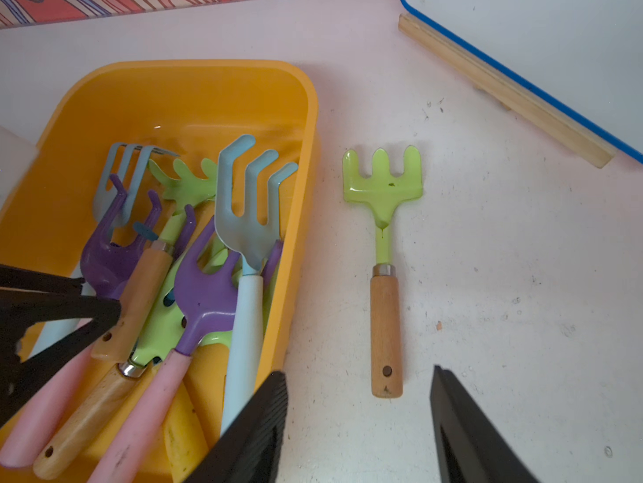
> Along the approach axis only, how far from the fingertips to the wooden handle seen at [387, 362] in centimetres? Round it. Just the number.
8
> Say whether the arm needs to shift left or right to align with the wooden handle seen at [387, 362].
right
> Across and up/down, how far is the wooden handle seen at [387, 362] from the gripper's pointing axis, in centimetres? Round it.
right: 2, down: 9
